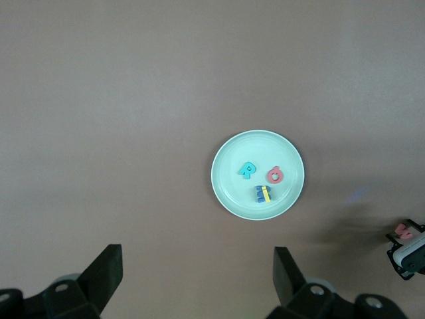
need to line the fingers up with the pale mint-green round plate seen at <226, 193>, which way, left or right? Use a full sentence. For alignment with the pale mint-green round plate seen at <226, 193>, the direction of travel is right.
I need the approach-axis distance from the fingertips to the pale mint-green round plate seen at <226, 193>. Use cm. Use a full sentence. The fingertips would come level with the pale mint-green round plate seen at <226, 193> after a forward move of 41.9 centimetres.
